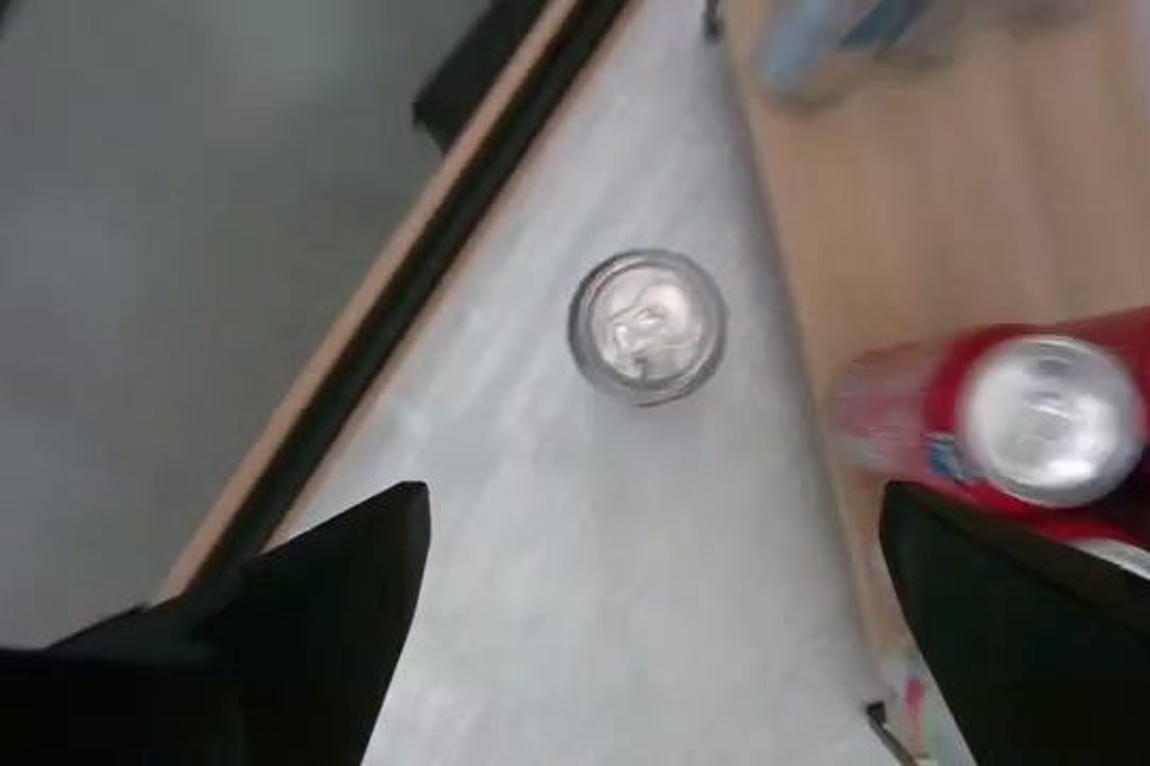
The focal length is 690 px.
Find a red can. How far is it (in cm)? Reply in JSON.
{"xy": [993, 413], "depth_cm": 21.9}
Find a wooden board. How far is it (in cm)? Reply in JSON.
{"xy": [970, 190], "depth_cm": 33.9}
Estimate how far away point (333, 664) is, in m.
0.076
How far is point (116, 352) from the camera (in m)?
1.199
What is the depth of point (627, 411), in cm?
38.5
